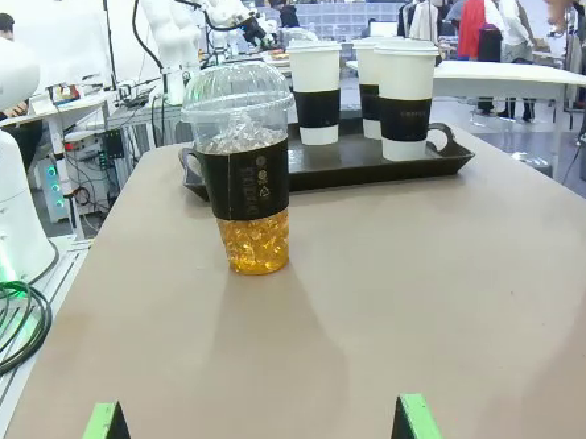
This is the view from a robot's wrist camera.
closer: the dome-lidded cup seen at <242, 175> or point <7, 327>: the dome-lidded cup seen at <242, 175>
distance from camera to point <330, 208>: 0.542 m
Euclidean the dome-lidded cup seen at <242, 175>–point <186, 223>: 0.190 m
point <203, 235> camera depth: 0.502 m
distance between point <330, 208> and point <312, 433>: 0.325 m
camera proximity point <444, 195> vs point <130, 63>: point <444, 195>
